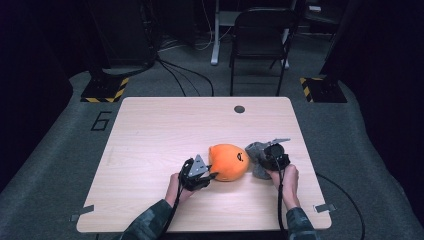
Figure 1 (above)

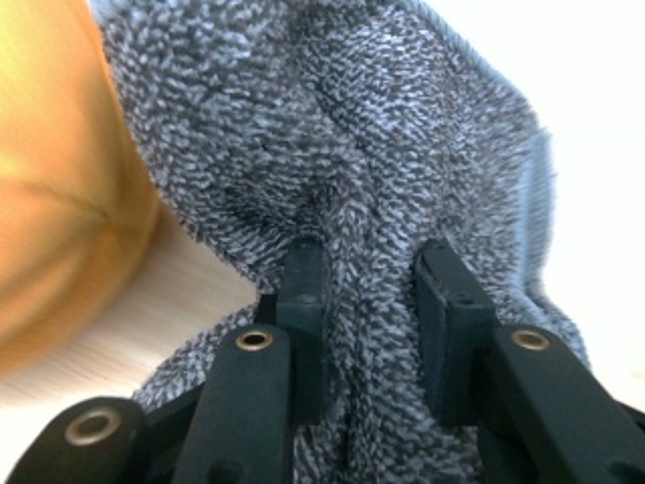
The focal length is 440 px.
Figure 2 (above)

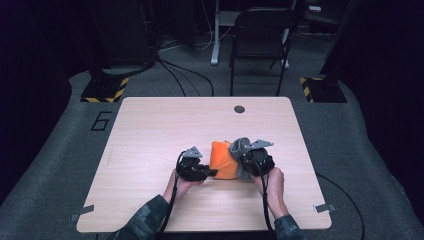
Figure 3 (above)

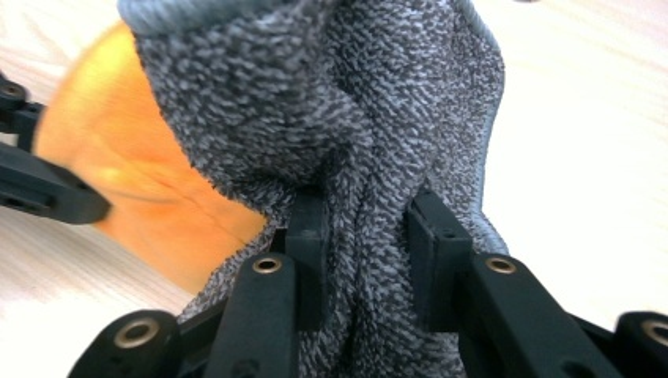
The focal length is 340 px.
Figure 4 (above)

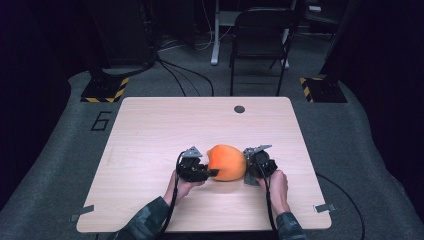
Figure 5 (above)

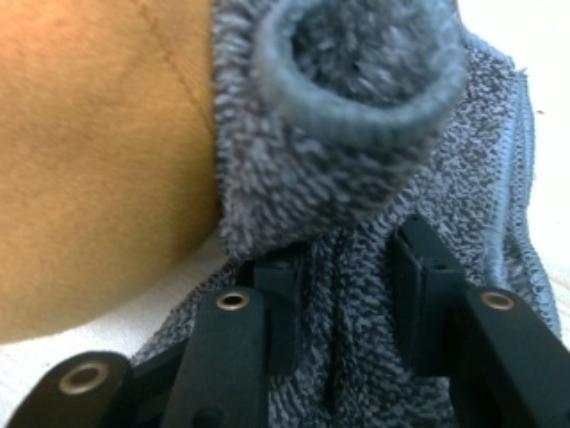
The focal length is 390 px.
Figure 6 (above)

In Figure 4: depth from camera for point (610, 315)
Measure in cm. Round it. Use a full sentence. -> In camera coordinates, point (610, 315) has a depth of 18 cm.
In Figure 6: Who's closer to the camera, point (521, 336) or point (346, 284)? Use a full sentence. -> Comparing point (521, 336) with point (346, 284), the nearer to the camera is point (521, 336).
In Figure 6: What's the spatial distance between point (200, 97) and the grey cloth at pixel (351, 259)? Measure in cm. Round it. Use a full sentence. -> The distance from point (200, 97) to the grey cloth at pixel (351, 259) is 5 cm.
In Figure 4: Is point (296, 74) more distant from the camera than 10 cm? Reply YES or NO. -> NO
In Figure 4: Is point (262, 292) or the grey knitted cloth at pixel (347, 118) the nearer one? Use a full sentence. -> Measured from the camera, the closer of point (262, 292) and the grey knitted cloth at pixel (347, 118) is point (262, 292).
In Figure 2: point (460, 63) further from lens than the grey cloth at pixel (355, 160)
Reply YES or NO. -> YES
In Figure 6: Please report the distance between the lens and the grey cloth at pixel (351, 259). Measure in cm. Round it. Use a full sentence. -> The distance from the camera to the grey cloth at pixel (351, 259) is 9 cm.
